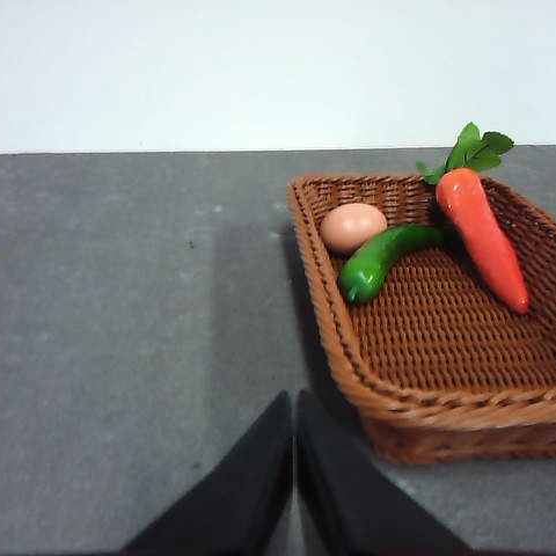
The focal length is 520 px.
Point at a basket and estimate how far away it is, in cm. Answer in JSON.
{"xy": [450, 375], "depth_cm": 31.4}
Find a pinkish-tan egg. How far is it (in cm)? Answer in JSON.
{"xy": [349, 225], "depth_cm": 42.6}
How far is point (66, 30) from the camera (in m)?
0.605
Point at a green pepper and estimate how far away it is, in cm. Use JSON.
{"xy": [361, 277], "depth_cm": 36.0}
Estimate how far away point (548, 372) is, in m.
0.321
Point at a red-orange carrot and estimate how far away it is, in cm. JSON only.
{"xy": [460, 191], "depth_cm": 43.0}
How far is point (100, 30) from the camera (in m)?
0.612
